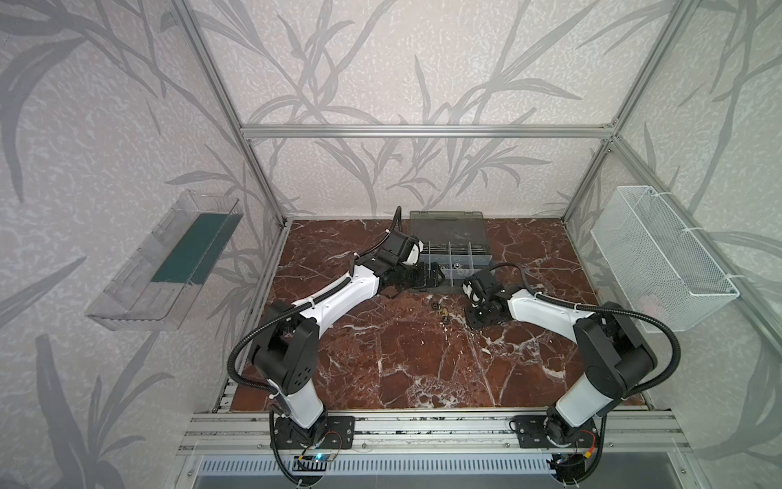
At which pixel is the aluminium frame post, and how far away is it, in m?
(585, 182), 1.114 m
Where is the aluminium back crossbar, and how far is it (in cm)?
(585, 131), 96.9 cm
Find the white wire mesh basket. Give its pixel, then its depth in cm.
(679, 291), 61.4 cm
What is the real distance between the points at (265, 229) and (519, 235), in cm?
100.2
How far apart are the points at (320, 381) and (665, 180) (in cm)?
109.2
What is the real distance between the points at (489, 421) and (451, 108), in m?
0.906
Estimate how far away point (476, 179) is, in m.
1.148
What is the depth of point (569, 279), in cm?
106.3
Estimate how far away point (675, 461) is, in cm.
71.7
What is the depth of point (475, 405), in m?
0.802
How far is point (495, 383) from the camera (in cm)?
83.4
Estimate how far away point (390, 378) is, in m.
0.840
